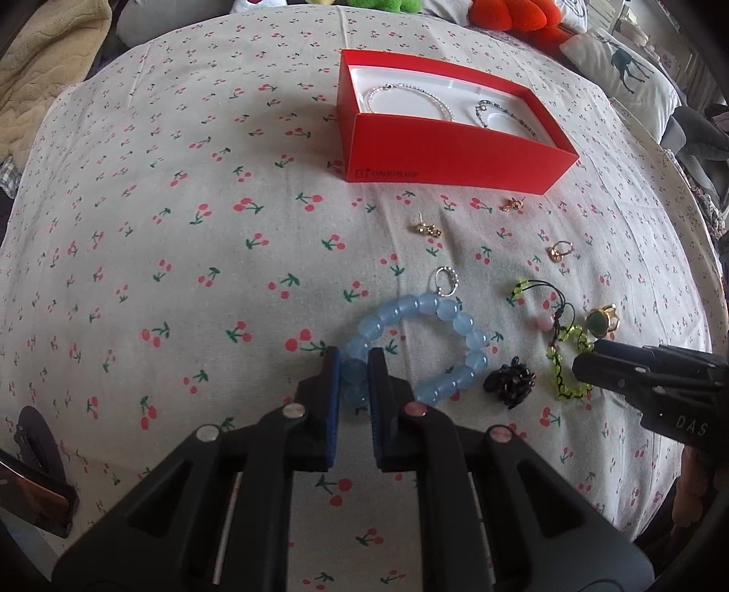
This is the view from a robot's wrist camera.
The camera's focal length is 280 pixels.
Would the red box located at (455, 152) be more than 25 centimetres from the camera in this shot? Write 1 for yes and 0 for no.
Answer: 0
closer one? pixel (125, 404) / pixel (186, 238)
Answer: pixel (125, 404)
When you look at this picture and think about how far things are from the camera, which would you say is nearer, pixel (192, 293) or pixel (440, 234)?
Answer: pixel (192, 293)
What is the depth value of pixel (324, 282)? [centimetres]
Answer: 13.8
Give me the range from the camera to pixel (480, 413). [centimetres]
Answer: 11.8
